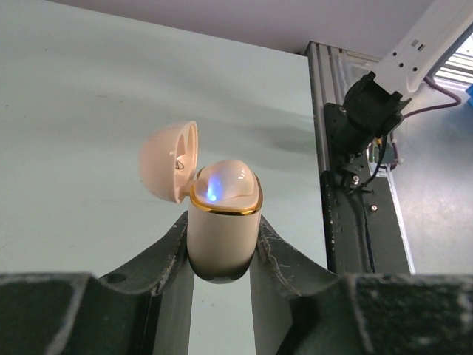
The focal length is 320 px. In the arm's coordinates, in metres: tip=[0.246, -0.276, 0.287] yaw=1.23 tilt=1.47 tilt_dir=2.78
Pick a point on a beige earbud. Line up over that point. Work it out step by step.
Beige earbud: at (228, 181)
Spot straight below the gripper: (187, 324)
Gap right in the picture: about -0.008 m (as if seen from straight overhead; perspective puts the point's pixel right of the landing spot)
Gap up in the picture: about -0.017 m (as if seen from straight overhead; perspective puts the point's pixel above the landing spot)
Picture right, in the arm's axes = (cos(yaw), sin(yaw)) = (cos(1.23), sin(1.23)) = (0.334, 0.942)
Picture up, in the arm's axes = (-sin(yaw), cos(yaw)) = (-0.942, 0.334)
Move = gap right * picture right + gap up * picture up = -0.008 * (0.334, 0.942) + (-0.017) * (-0.942, 0.334) = (0.013, -0.013) m
Goal = tip + move = (0.246, -0.276) + (0.013, -0.013) = (0.259, -0.289) m
Length of the move = sqrt(0.013^2 + (-0.013)^2) = 0.018 m
Lined up to begin with (within 0.02 m)? 0.018 < 0.02, so yes
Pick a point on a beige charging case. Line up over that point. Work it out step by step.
Beige charging case: at (221, 240)
Spot straight below the gripper: (187, 324)
Gap right in the picture: about -0.009 m (as if seen from straight overhead; perspective puts the point's pixel right of the landing spot)
Gap up in the picture: about -0.032 m (as if seen from straight overhead; perspective puts the point's pixel above the landing spot)
Picture right, in the arm's axes = (cos(yaw), sin(yaw)) = (cos(1.23), sin(1.23)) = (0.334, 0.942)
Picture up, in the arm's axes = (-sin(yaw), cos(yaw)) = (-0.942, 0.334)
Move = gap right * picture right + gap up * picture up = -0.009 * (0.334, 0.942) + (-0.032) * (-0.942, 0.334) = (0.027, -0.019) m
Goal = tip + move = (0.246, -0.276) + (0.027, -0.019) = (0.273, -0.295) m
Length of the move = sqrt(0.027^2 + (-0.019)^2) = 0.033 m
Lined up to begin with (within 0.02 m)? 0.033 >= 0.02, so no
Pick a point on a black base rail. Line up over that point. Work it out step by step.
Black base rail: at (348, 214)
Spot straight below the gripper: (187, 324)
Gap right in the picture: about 0.244 m
Gap up in the picture: about 0.165 m
Picture right, in the arm's axes = (cos(yaw), sin(yaw)) = (cos(1.23), sin(1.23)) = (0.334, 0.942)
Picture up, in the arm's axes = (-sin(yaw), cos(yaw)) = (-0.942, 0.334)
Move = gap right * picture right + gap up * picture up = 0.244 * (0.334, 0.942) + 0.165 * (-0.942, 0.334) = (-0.074, 0.285) m
Goal = tip + move = (0.246, -0.276) + (-0.074, 0.285) = (0.172, 0.009) m
Length of the move = sqrt((-0.074)^2 + 0.285^2) = 0.294 m
Lined up to begin with (within 0.02 m)? 0.294 >= 0.02, so no
